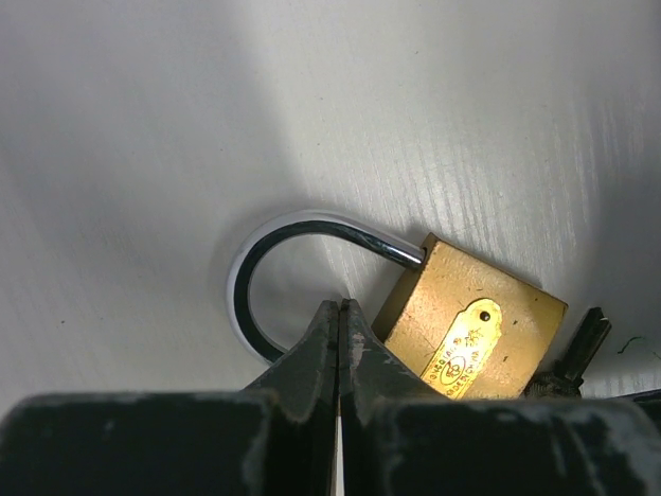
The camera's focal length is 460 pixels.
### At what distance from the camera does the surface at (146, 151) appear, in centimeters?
13.4 centimeters

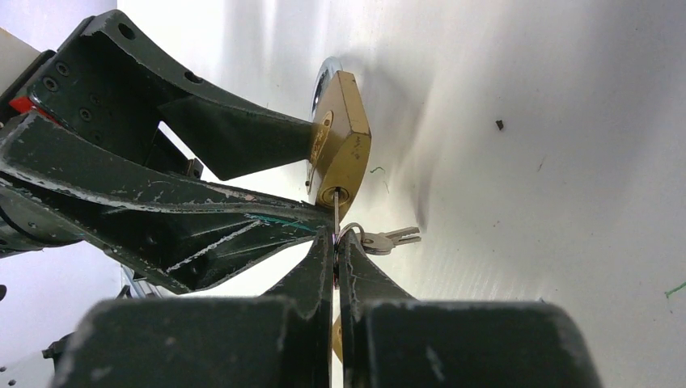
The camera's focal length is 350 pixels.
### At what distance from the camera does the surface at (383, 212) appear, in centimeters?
20.0 centimeters

